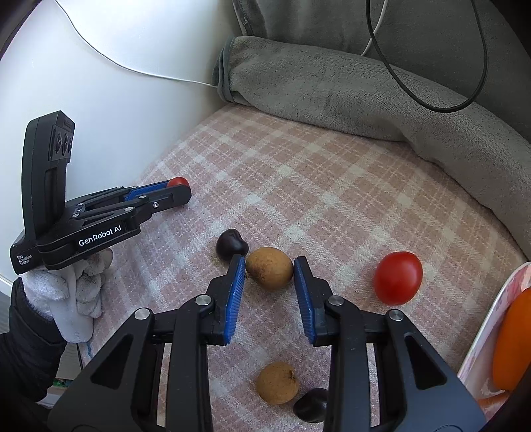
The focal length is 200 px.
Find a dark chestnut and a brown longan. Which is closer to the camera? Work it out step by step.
Dark chestnut: pixel (231, 243), depth ≈ 14.1 cm
Brown longan: pixel (269, 267), depth ≈ 11.6 cm
Comparison: 11.6 < 14.1
Closer to the camera: brown longan
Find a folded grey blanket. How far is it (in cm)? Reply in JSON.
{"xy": [348, 89], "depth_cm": 16.1}
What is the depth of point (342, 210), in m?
0.148
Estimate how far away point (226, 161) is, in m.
0.211
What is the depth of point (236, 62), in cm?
22.6
